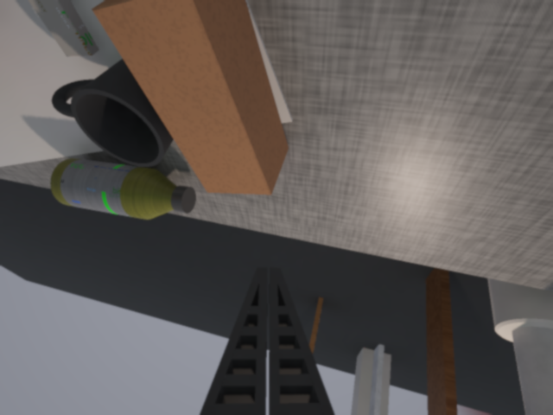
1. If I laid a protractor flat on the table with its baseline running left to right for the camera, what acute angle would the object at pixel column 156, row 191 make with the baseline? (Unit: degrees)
7
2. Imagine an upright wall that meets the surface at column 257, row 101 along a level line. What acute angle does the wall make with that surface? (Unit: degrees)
0
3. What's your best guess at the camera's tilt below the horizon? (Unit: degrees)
35
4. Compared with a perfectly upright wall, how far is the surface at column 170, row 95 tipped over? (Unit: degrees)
90
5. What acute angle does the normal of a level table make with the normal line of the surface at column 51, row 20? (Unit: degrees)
0
